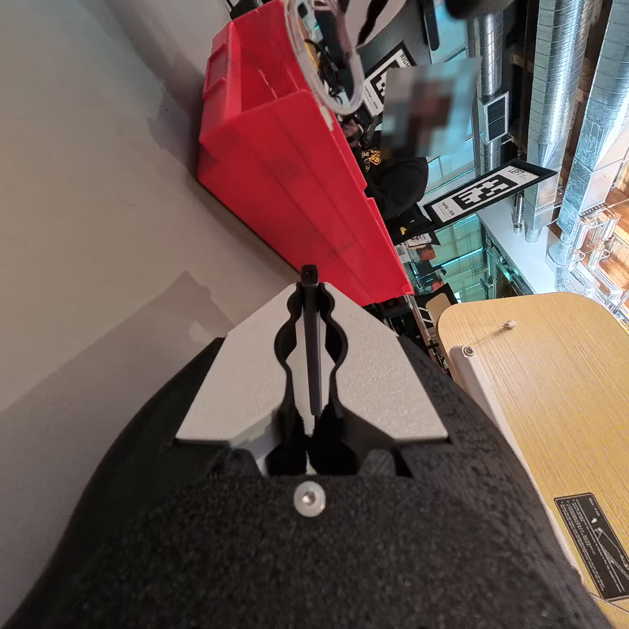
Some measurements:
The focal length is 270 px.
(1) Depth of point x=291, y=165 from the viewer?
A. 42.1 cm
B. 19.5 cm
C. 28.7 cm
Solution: B.
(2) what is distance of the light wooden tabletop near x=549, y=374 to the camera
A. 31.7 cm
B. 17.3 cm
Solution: A.
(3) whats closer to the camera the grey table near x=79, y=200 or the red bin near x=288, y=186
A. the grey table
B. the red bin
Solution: A.
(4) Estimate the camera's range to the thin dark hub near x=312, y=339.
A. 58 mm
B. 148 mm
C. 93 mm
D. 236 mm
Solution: B.
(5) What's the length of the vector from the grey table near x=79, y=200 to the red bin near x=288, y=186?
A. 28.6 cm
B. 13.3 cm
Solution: B.
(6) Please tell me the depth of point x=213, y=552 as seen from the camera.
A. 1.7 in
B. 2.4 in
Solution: A.
